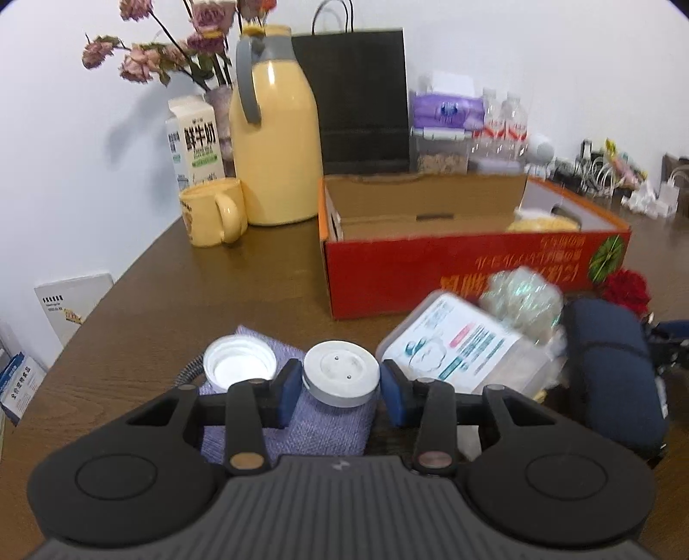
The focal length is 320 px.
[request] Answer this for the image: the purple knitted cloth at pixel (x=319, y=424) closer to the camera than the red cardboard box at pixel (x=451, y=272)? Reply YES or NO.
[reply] YES
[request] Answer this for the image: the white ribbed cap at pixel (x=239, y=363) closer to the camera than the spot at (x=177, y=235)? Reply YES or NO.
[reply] YES
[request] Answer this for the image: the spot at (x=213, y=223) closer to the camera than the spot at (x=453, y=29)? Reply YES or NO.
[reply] YES
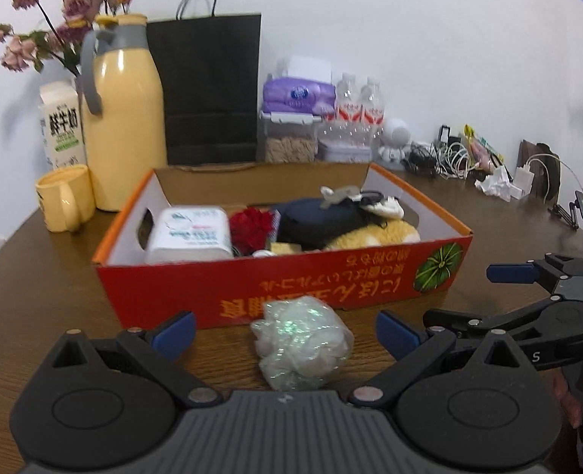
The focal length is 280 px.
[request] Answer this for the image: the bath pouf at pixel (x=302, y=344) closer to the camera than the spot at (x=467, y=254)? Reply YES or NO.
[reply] YES
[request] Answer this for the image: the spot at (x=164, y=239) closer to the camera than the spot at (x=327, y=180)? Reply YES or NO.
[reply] YES
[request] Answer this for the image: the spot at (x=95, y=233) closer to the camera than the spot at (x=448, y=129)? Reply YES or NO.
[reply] YES
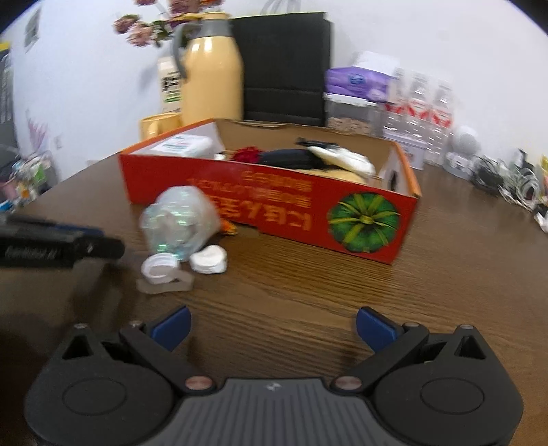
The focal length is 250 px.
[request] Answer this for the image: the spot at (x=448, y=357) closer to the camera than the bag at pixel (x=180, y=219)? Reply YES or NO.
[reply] YES
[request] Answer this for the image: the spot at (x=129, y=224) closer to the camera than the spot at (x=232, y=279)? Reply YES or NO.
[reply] NO
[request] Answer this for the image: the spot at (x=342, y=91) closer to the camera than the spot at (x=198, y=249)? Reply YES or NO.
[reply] NO
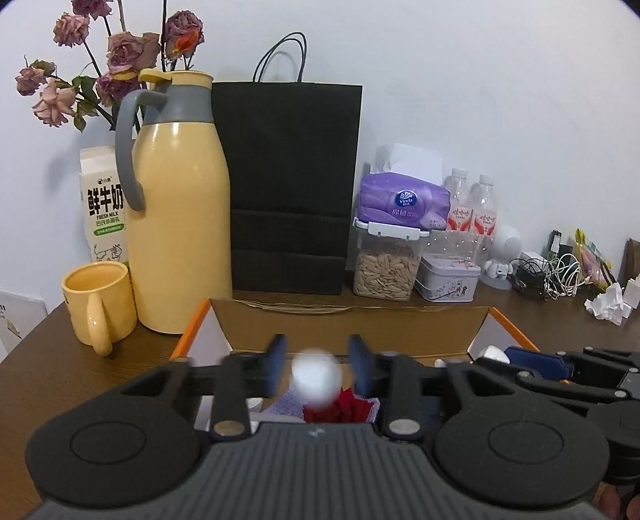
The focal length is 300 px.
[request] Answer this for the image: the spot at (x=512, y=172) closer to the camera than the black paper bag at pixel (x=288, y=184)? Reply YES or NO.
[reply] NO
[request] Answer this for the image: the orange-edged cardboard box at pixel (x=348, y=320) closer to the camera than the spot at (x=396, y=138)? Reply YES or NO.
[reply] YES
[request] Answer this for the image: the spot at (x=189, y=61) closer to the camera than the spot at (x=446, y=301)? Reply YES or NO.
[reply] YES
